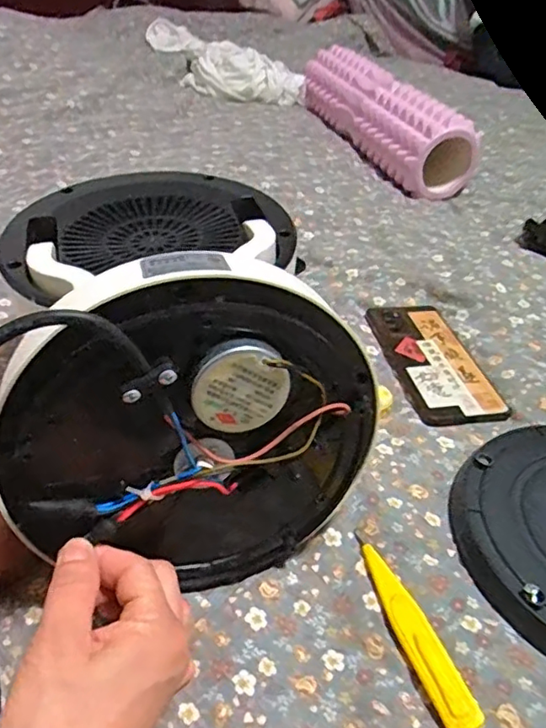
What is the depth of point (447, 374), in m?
0.517
